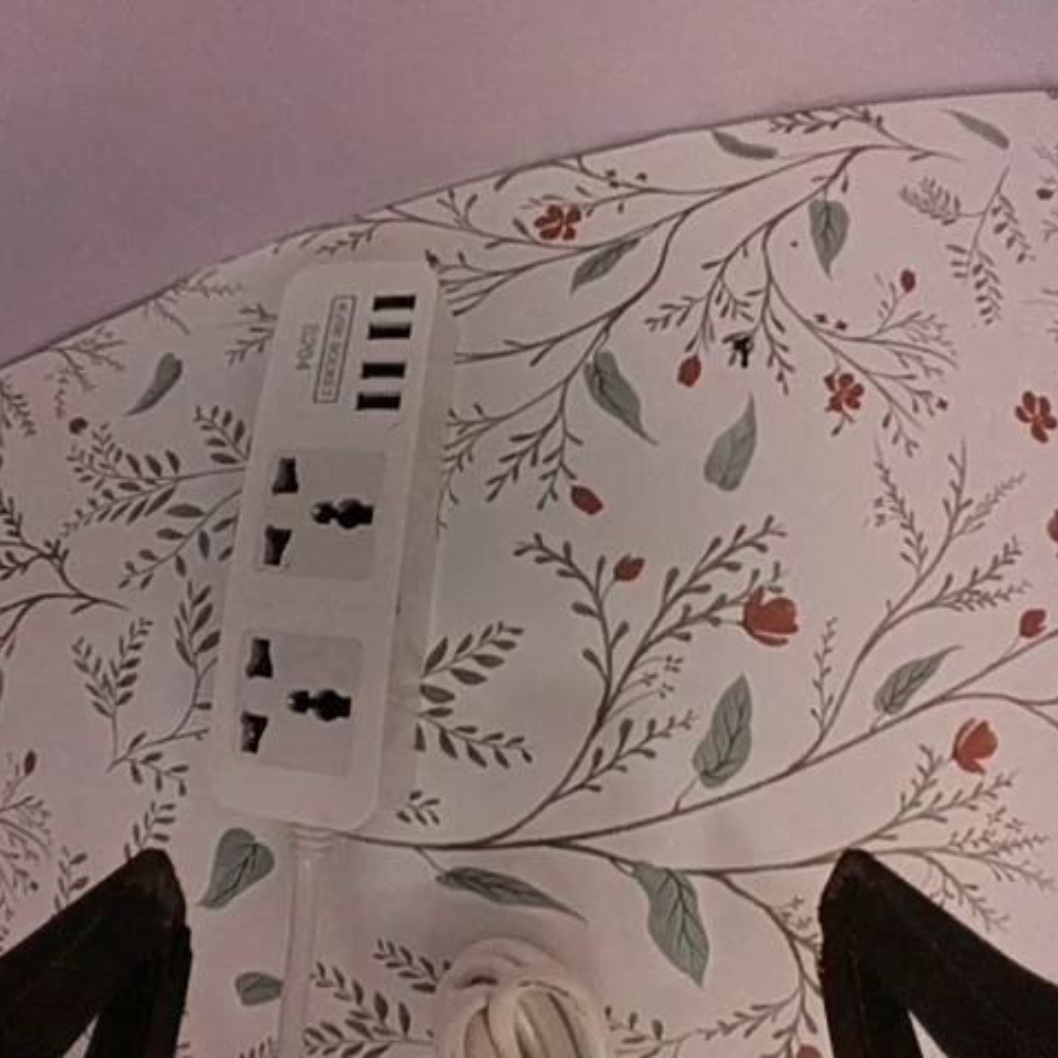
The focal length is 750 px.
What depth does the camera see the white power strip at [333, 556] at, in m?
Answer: In camera coordinates, the white power strip at [333, 556] has a depth of 0.192 m.
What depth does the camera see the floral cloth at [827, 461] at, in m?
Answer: In camera coordinates, the floral cloth at [827, 461] has a depth of 0.209 m.
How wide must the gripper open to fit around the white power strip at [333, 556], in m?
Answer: The real width of the white power strip at [333, 556] is roughly 0.054 m.
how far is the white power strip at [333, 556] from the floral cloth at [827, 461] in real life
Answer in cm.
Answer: As the crow flies, the floral cloth at [827, 461] to the white power strip at [333, 556] is 14.4 cm.
